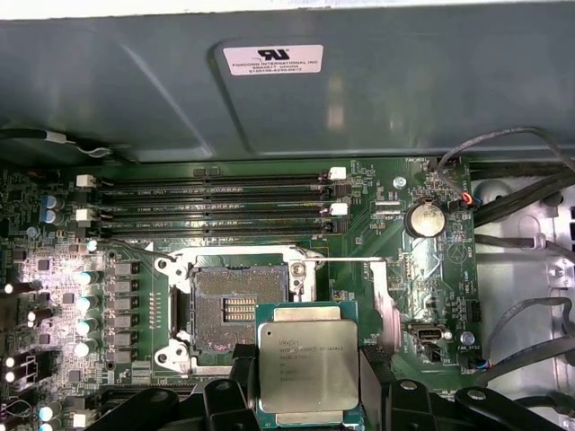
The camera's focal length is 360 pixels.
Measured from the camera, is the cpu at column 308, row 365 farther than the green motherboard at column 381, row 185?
no

